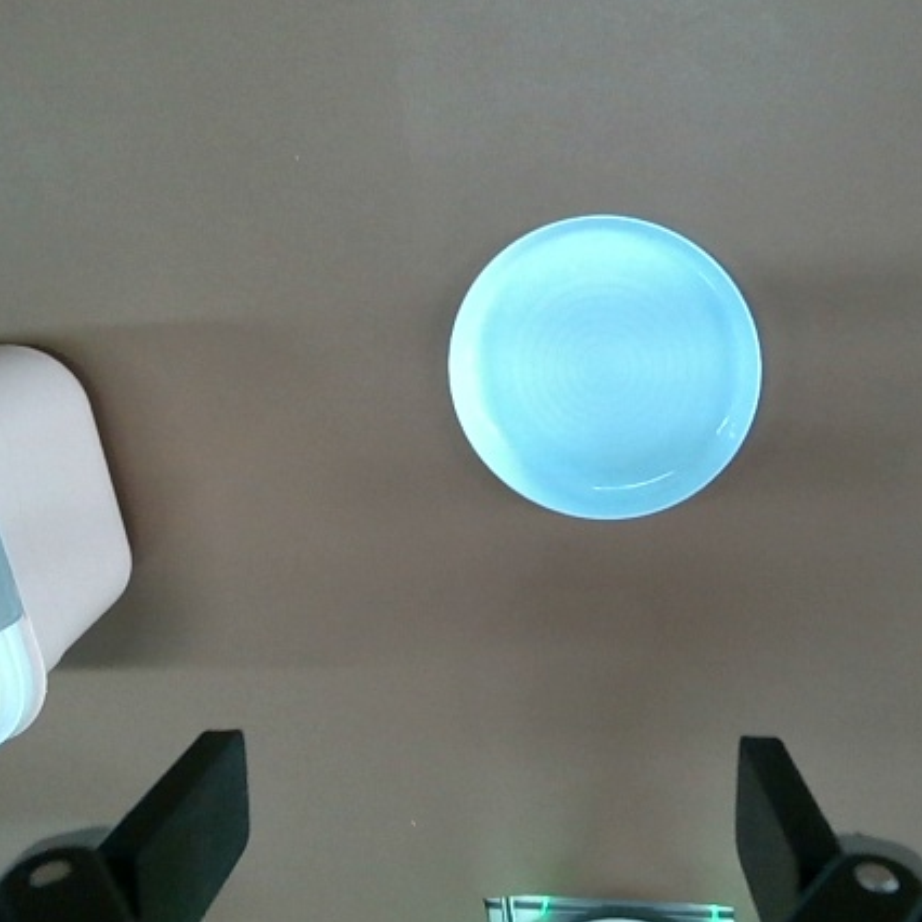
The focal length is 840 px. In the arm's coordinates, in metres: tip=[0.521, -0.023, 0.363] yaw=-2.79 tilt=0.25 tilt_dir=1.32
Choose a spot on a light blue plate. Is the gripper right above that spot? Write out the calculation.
Light blue plate: at (604, 351)
Where the gripper would land: (616, 362)
Error right in the image: about -0.007 m
Error up in the image: about 0.007 m
Image right, in the arm's axes = (cos(yaw), sin(yaw)) = (cos(-2.79), sin(-2.79)) = (-0.939, -0.344)
Image up, in the arm's axes = (-sin(yaw), cos(yaw)) = (0.344, -0.939)
Move = error right * image right + error up * image up = -0.007 * (-0.939, -0.344) + 0.007 * (0.344, -0.939) = (0.009, -0.004) m
Goal = tip + move = (0.521, -0.023) + (0.009, -0.004) = (0.530, -0.027) m
Distance to move = sqrt(0.009^2 + (-0.004)^2) = 0.010 m
Lined up (within 0.02 m)? 0.010 < 0.02, so yes
